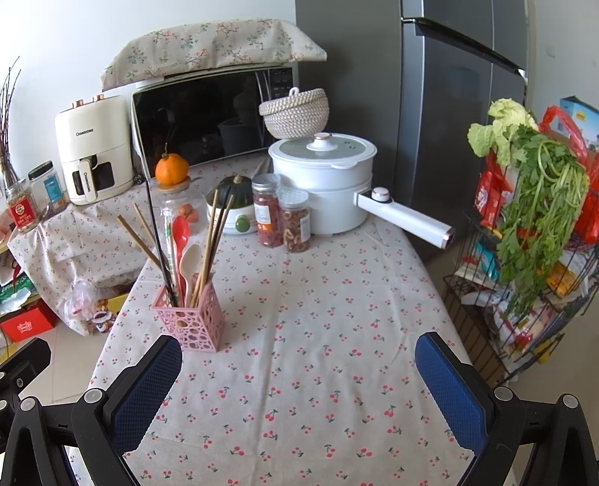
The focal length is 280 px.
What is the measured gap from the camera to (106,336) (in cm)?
75.2

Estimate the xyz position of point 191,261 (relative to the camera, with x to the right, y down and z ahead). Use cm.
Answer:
(-15.6, 1.4, 37.6)

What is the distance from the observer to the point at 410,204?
2.427ft

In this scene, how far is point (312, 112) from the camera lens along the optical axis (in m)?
0.585

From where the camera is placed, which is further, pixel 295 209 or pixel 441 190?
pixel 441 190

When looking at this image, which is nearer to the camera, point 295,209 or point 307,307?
point 307,307

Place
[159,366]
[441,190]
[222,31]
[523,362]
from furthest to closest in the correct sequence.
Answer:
[441,190] → [222,31] → [523,362] → [159,366]

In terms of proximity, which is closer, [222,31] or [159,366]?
[159,366]

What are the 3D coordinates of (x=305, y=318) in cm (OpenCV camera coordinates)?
(0.6, 10.8, 44.6)

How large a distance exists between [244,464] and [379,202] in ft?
1.608

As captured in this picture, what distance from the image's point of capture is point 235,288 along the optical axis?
0.503 m

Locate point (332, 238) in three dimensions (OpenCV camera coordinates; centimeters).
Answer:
(6.7, -3.1, 61.6)

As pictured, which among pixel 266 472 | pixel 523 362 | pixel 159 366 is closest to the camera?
pixel 159 366

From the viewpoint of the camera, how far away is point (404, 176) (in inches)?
28.32

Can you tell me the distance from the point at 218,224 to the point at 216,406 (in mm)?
248

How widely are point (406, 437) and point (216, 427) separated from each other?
237 mm

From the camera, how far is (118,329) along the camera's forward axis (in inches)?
16.44

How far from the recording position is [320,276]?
523 mm

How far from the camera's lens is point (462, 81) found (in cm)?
59.6

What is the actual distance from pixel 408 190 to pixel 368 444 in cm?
64.2

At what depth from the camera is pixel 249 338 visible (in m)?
0.416

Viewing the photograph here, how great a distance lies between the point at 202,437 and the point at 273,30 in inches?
34.36

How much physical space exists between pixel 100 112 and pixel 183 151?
279 mm
